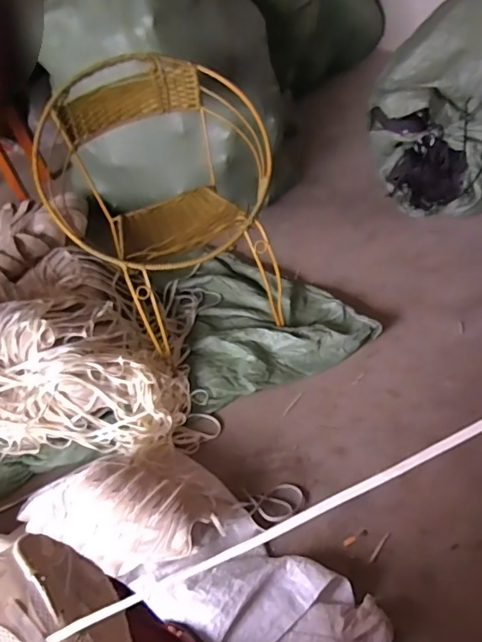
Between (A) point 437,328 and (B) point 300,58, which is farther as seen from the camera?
(B) point 300,58

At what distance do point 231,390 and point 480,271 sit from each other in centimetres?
80.5

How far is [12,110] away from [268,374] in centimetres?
140.8

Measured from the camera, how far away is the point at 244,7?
56.40 inches

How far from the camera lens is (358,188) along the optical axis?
1.691 meters

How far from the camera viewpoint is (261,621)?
0.843 meters

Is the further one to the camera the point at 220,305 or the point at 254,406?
the point at 220,305

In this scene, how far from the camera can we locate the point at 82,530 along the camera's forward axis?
937mm

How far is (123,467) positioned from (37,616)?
53.8cm

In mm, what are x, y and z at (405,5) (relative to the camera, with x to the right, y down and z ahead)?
(693, -1327, 2073)

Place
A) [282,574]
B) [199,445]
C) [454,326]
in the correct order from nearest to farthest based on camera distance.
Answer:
[282,574], [199,445], [454,326]

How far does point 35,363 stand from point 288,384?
59.3 centimetres

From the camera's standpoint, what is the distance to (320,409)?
117.4cm

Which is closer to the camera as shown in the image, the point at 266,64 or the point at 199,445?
the point at 199,445

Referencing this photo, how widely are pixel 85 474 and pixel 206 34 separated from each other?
116.6 cm

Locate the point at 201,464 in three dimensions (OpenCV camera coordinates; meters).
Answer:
(-0.089, 0.323, 1.090)

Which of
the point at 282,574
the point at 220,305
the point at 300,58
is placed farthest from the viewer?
the point at 300,58

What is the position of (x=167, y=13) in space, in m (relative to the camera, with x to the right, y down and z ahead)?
(-0.187, -0.787, 1.286)

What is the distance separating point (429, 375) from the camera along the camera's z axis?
122.2 centimetres

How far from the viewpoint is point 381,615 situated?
0.805m

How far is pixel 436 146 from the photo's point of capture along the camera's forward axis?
153.4 centimetres

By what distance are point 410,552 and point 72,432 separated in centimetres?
76.3

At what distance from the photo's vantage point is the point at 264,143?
118.7 cm
